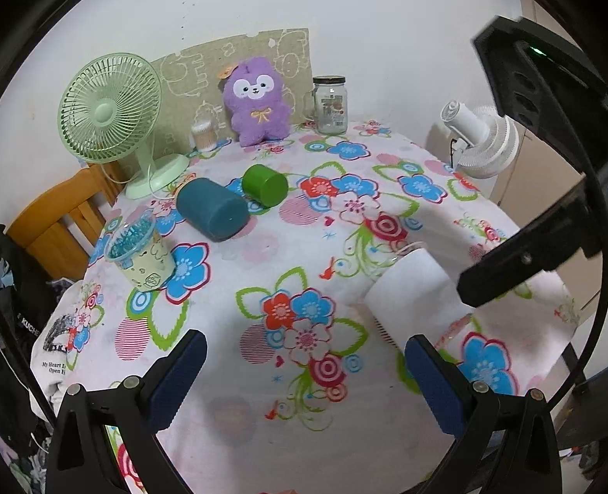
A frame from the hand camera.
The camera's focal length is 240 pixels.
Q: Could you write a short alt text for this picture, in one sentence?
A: Black gripper jaws reach over a flowery tablecloth with cups, a green fan and a purple plush toy.
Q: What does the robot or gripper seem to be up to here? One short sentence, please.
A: It seems to be handling or moving objects around on a tabletop.
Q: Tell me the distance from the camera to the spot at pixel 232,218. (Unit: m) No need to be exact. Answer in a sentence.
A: In camera coordinates, the spot at pixel 232,218 has a depth of 0.28 metres.
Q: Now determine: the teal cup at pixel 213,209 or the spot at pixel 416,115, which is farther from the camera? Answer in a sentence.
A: Ranking the teal cup at pixel 213,209 and the spot at pixel 416,115 by depth, the farther comes out as the spot at pixel 416,115.
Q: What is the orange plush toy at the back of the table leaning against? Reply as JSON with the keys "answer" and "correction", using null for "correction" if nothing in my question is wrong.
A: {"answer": "a greenish-beige patterned panel by the wall", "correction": "the plush toy is purple, not orange"}
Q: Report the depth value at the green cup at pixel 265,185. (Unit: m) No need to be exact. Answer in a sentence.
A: The estimated depth of the green cup at pixel 265,185 from the camera is 0.30 metres.
